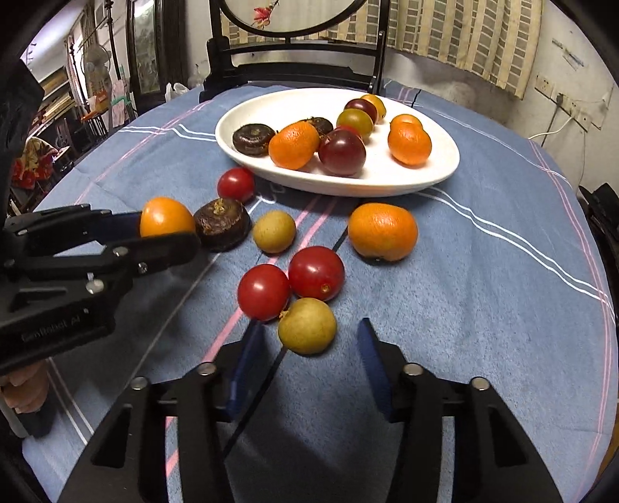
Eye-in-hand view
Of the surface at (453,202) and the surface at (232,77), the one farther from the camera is the surface at (232,77).
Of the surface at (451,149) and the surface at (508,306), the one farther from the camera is the surface at (451,149).
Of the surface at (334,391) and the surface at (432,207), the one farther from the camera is the surface at (432,207).
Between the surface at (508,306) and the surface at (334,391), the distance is 135 mm.
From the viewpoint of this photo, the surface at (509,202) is 192 mm away.
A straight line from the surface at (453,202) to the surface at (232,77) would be 496 mm long.
